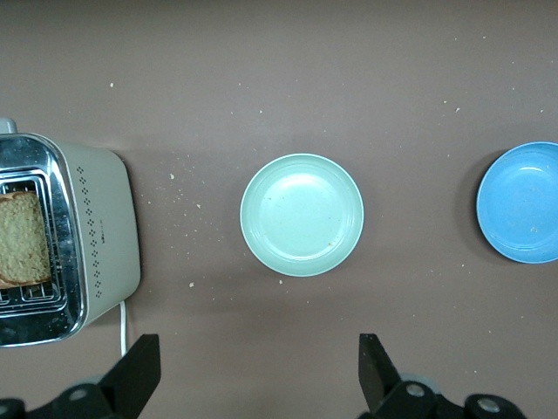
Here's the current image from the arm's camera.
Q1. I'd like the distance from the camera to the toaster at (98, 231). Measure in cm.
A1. 43.1

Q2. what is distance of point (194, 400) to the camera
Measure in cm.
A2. 58.7

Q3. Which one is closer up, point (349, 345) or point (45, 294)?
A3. point (45, 294)

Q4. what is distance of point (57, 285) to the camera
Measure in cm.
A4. 39.1

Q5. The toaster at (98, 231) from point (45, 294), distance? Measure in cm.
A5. 9.1

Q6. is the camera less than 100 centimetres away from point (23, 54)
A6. yep

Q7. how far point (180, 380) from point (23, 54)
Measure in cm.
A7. 60.0

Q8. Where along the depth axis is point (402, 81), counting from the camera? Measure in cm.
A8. 55.1

